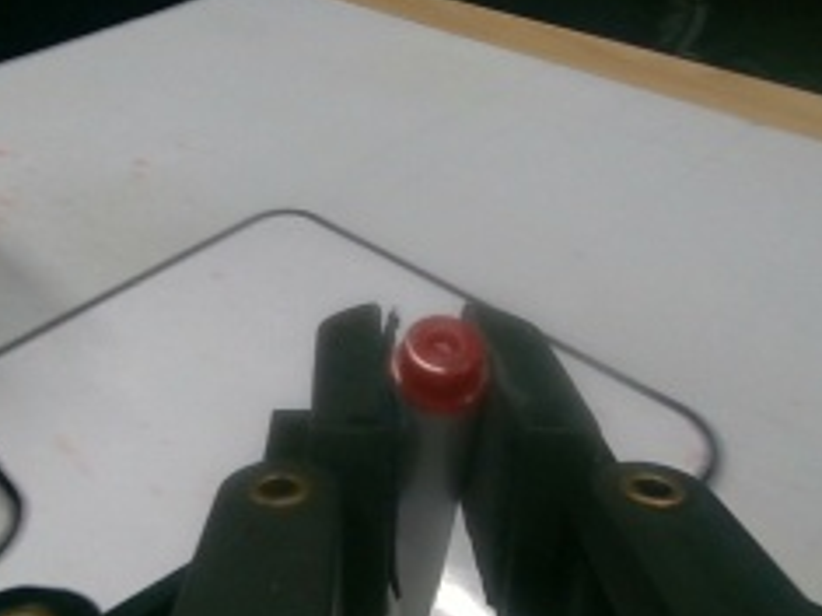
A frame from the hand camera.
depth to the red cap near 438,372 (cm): 8.7
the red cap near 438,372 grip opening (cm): 1.1
